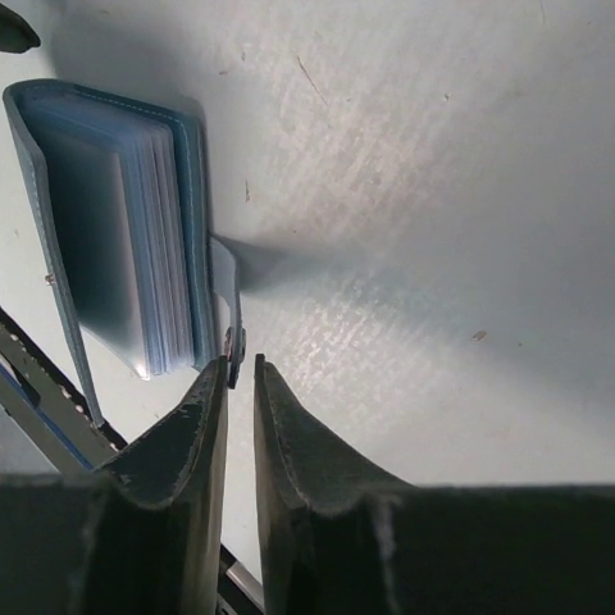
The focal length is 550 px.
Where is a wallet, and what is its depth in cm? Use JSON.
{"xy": [110, 147], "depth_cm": 15.5}
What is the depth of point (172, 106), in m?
0.167
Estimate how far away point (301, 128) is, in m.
0.141
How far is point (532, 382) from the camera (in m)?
0.132
